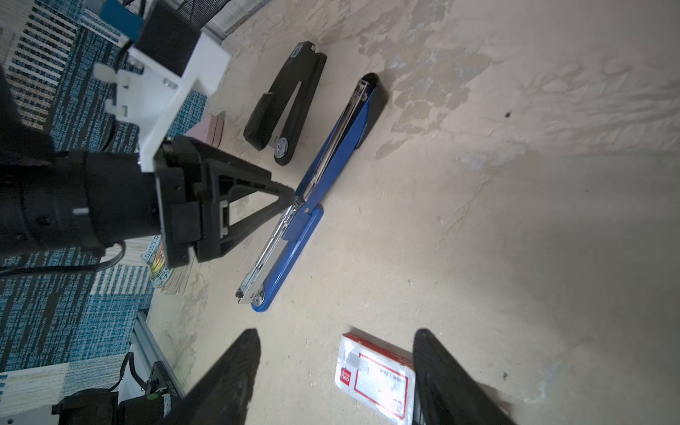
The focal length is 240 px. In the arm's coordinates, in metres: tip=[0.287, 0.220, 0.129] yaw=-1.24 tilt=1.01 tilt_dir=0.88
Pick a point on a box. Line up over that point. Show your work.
Box: pixel (374, 375)
Where the gripper would land: (431, 323)
Gap right in the image: about -0.045 m
Gap up in the image: about -0.036 m
Image right, in the arm's axes = (cos(yaw), sin(yaw)) = (cos(-1.24), sin(-1.24)) = (0.325, -0.946)
Image up, in the arm's axes = (-sin(yaw), cos(yaw)) = (0.946, 0.325)
Move = gap right * image right + gap up * image up = -0.045 * (0.325, -0.946) + (-0.036) * (0.946, 0.325) = (-0.049, 0.031) m
Target = tip + move = (0.287, 0.220) + (-0.049, 0.031) = (0.238, 0.251) m
Distance to move = sqrt((-0.049)^2 + 0.031^2) = 0.058 m
Lined up before the move (within 0.02 m)? 0.058 >= 0.02, so no
